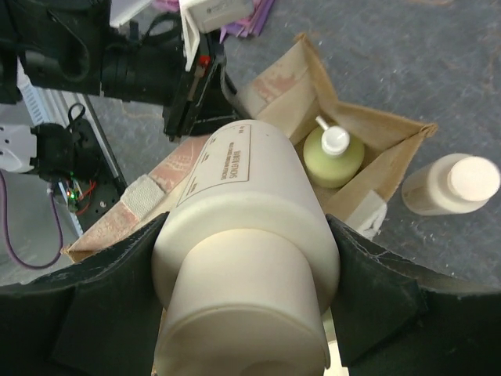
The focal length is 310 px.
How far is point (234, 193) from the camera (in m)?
0.106
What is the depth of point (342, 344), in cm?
11.4
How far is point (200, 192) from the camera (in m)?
0.114
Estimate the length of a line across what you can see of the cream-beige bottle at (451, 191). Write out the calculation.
Real size ~ 6.6 cm
Opposite edges: (449, 155), (453, 213)
Size in the image = sqrt((453 - 449)**2 + (213 - 155)**2) = 58 px
